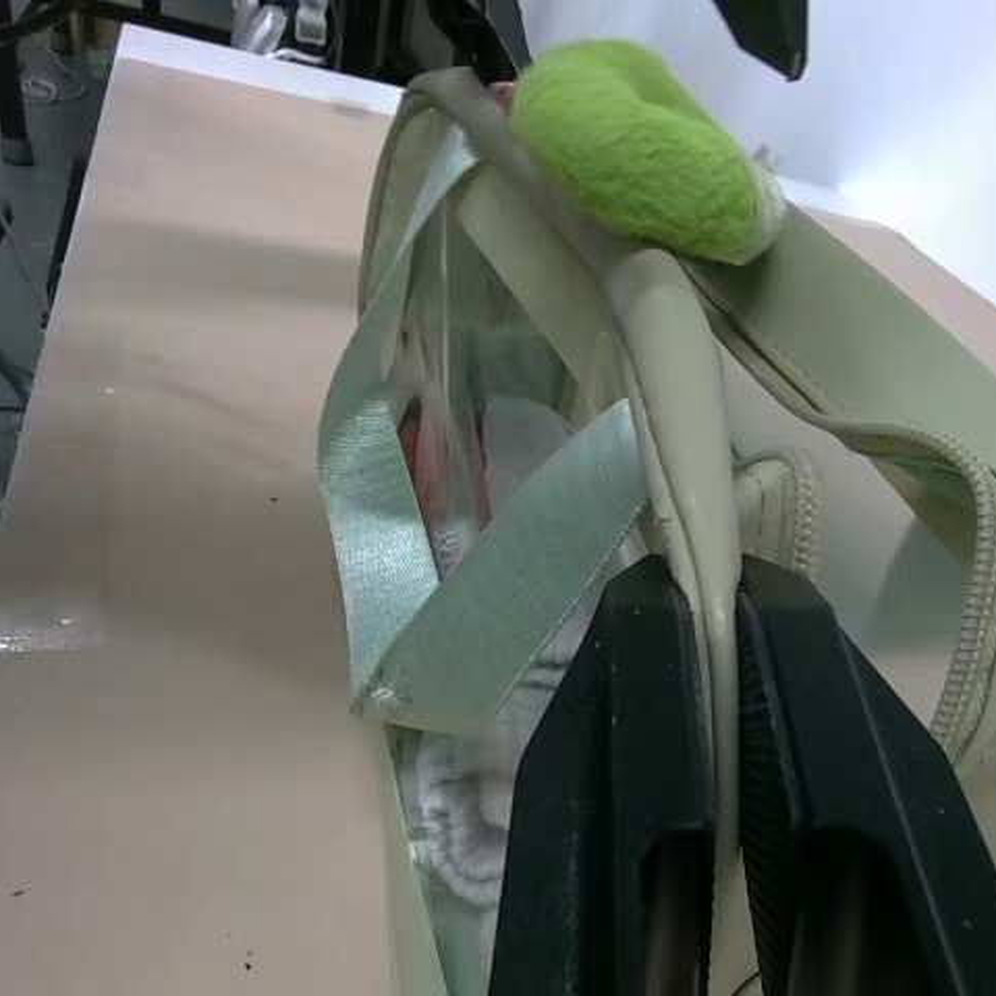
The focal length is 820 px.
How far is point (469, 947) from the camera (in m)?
0.188
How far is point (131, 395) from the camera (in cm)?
31.0
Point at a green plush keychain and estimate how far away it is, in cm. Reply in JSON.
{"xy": [609, 119], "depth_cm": 12.0}
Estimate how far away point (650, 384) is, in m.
0.105
